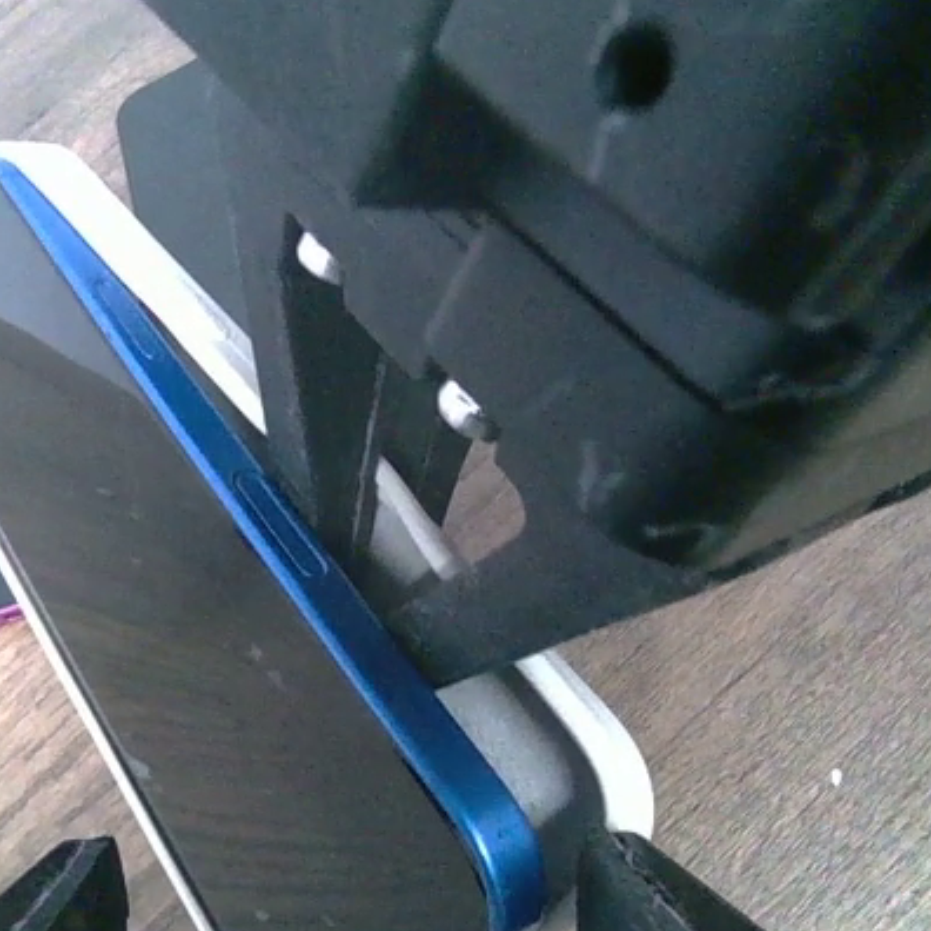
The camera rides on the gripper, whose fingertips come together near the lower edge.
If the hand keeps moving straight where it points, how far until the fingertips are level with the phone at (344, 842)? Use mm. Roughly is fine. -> 13
